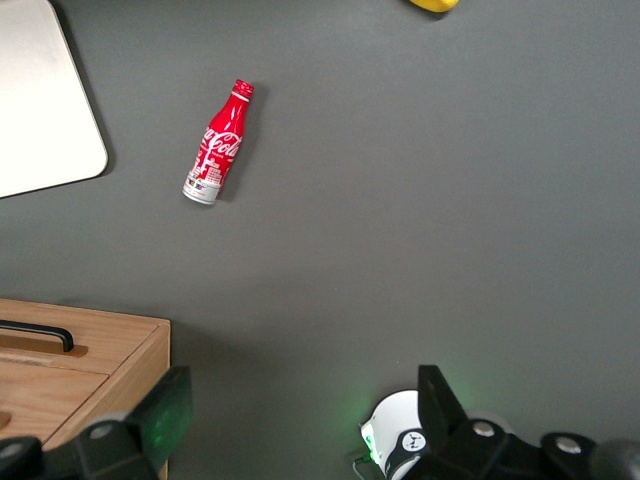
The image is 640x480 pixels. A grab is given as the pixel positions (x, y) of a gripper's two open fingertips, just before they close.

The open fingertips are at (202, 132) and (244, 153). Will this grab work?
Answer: Yes

